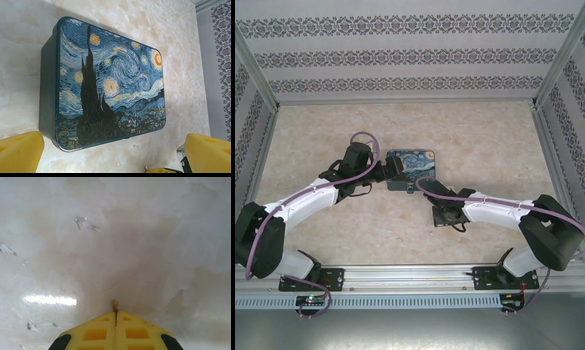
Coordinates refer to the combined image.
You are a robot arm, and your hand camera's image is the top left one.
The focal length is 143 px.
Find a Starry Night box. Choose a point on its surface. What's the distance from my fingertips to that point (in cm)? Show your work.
Where the fingertips would meet: pixel (114, 139), depth ≈ 9.4 cm
Starry Night box: pixel (108, 82), depth ≈ 16.1 cm
Forward = object depth − fingertip depth = 16.1 − 9.4 = 6.7 cm
Right of the fingertips ≈ -0.6 cm
Down from the fingertips ≈ -3.9 cm
Distance = √(forward² + right² + down²) = √(6.7² + (-0.6)² + (-3.9)²) = 7.8 cm
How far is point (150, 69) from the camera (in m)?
0.214
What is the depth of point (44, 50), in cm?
17.2
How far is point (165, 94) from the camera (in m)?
0.376
